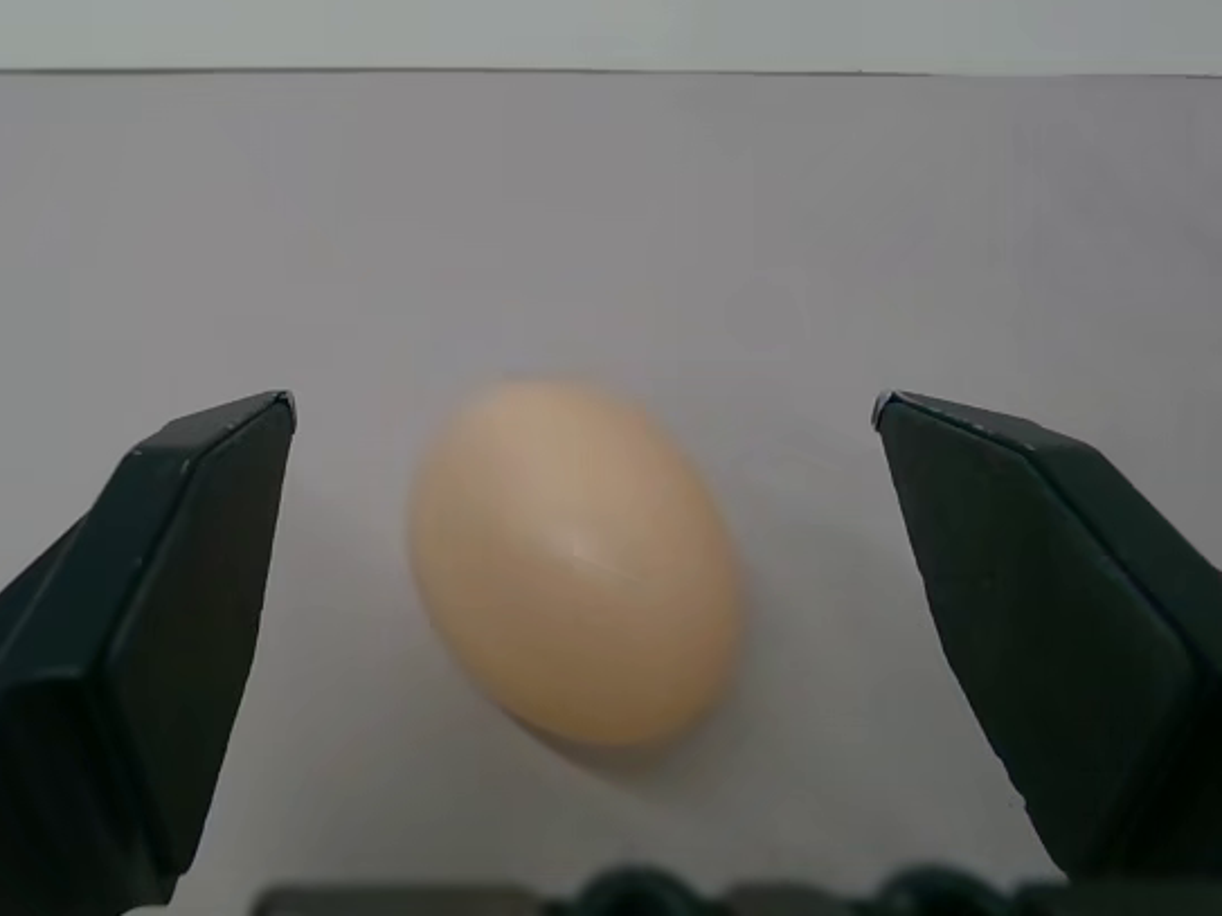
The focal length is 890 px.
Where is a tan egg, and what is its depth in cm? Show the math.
Location: (574, 561)
Opposite edges: (444, 432), (713, 700)
Span in the image = √((713 − 444)² + (700 − 432)²) = 380 px
True span ≈ 5.1 cm
Distance = focal length × true span / span in the image = 890 × 5.1 / 380 = 11.9 cm
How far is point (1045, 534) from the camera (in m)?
0.071
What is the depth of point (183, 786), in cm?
6.8
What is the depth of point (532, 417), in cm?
11.9
